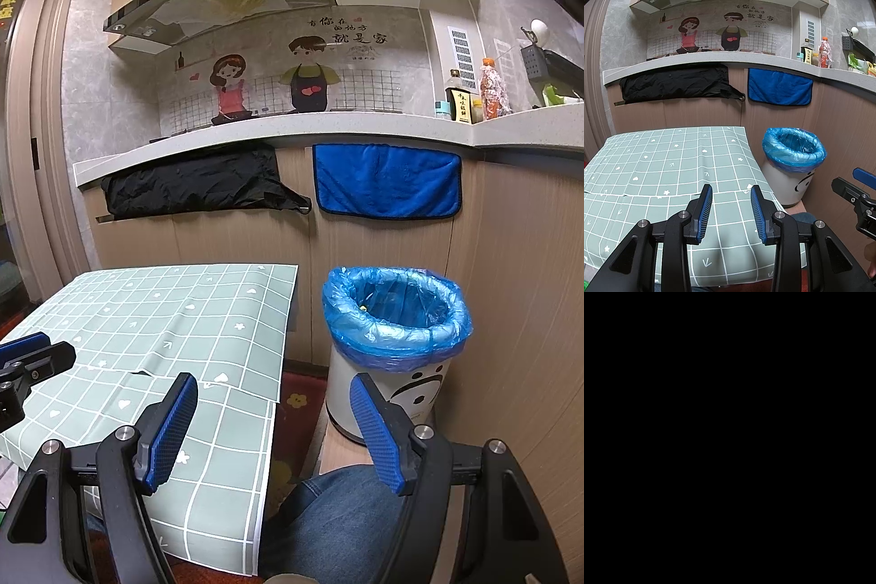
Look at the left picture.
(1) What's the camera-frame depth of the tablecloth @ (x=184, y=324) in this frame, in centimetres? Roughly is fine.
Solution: 40
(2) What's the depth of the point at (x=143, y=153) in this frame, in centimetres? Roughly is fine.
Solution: 69
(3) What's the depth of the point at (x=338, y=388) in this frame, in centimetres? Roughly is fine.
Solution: 49
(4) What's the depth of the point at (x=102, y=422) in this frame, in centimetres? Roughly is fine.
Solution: 23
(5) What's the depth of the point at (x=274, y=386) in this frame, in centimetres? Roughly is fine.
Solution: 32
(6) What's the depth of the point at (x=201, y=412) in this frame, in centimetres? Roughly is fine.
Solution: 26
